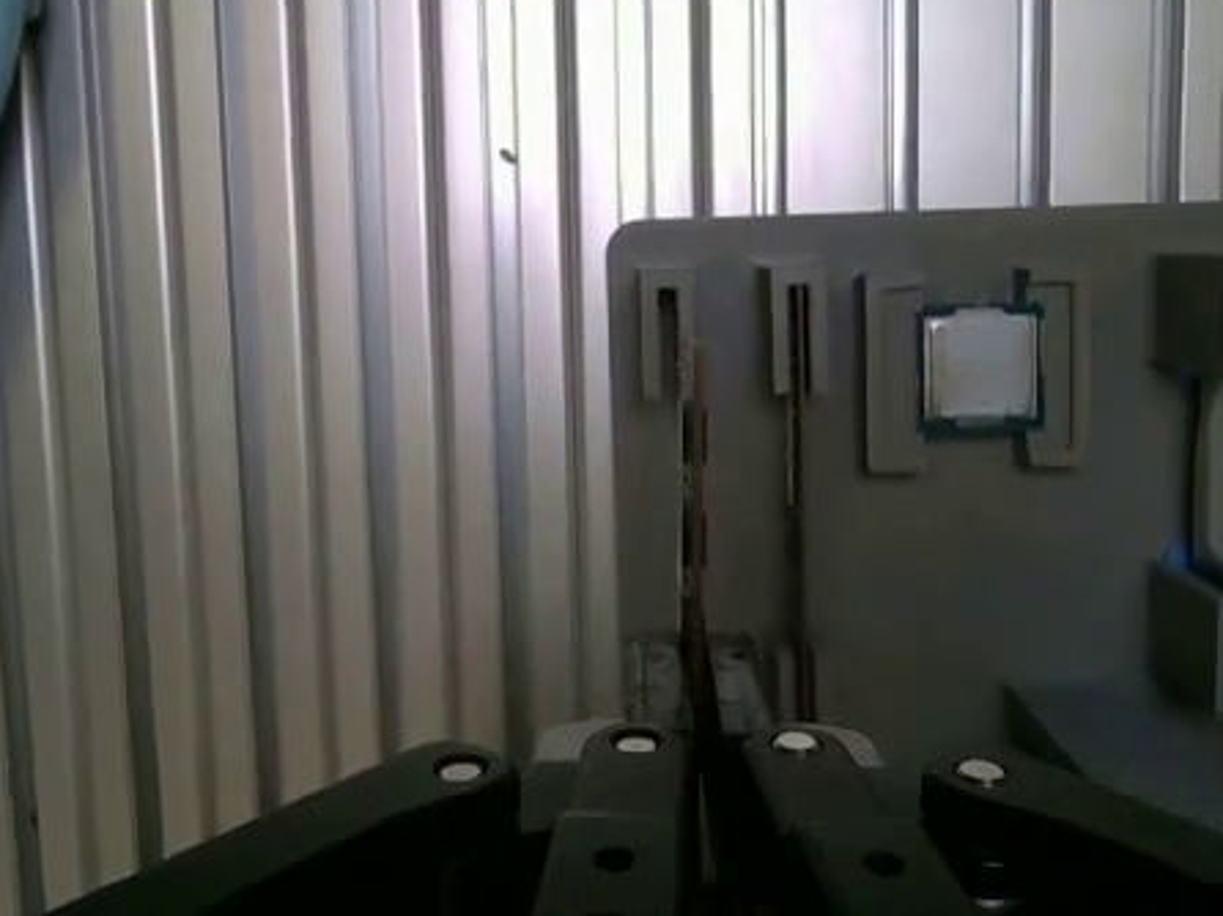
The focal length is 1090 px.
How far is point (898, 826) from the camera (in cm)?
9.5
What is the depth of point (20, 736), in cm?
34.3
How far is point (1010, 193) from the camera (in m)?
0.320
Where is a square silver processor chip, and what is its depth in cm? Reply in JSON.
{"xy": [983, 349], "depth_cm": 30.5}
